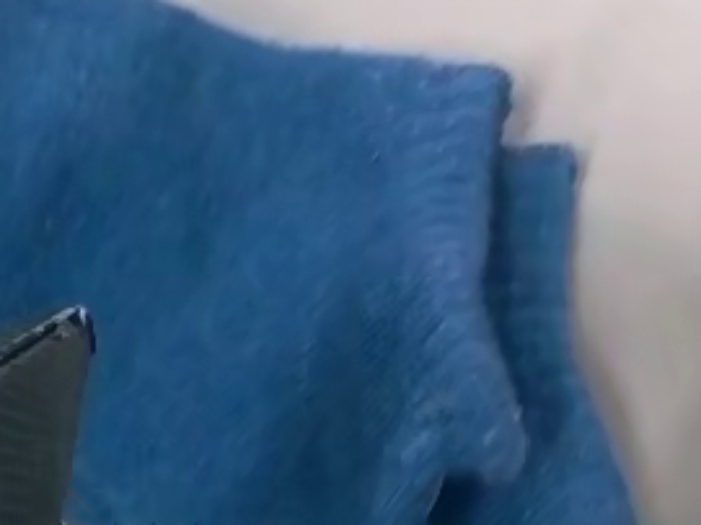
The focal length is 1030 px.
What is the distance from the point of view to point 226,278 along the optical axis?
6.03 inches

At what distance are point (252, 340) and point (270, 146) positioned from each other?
32mm

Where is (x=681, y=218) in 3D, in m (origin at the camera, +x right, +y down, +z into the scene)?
(0.048, -0.006, 0.149)

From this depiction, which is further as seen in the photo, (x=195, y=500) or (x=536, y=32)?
(x=536, y=32)

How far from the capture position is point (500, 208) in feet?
0.51

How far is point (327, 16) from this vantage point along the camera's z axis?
0.20 m

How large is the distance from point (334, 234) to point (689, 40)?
6.5 cm

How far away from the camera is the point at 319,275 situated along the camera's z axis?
0.488 ft

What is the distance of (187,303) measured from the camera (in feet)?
0.50

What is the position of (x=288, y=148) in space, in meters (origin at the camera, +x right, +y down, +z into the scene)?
(-0.010, -0.018, 0.159)

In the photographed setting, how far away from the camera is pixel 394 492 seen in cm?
13.2

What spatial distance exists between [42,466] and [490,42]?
0.12 m

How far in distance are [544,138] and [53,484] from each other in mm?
103

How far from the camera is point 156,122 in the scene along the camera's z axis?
15.8cm

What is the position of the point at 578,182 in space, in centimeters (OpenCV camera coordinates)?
(3.5, -1.3, 15.9)

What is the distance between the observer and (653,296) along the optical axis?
14.6 cm

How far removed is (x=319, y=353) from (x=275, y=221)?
0.02 m

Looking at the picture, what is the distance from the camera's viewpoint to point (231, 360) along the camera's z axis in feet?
0.48
